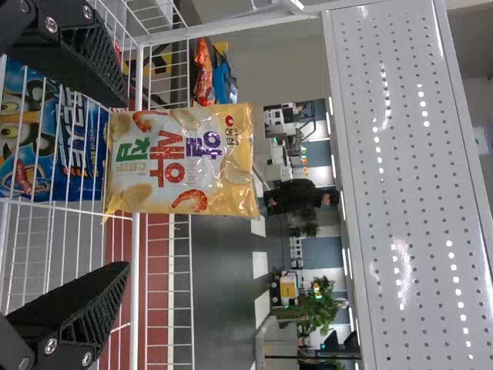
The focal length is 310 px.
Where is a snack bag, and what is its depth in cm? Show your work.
Position in the image: (182, 161)
Endpoints: (110, 161), (252, 161)
Span in the image = 252 − 110 = 142 px
Real span ≈ 20.6 cm
Distance from the camera = focal length × real span ÷ span in the image = 310 × 20.6 ÷ 142 = 45.0 cm
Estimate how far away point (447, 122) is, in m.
0.444
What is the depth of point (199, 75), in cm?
137.4
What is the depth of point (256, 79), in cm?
218.3
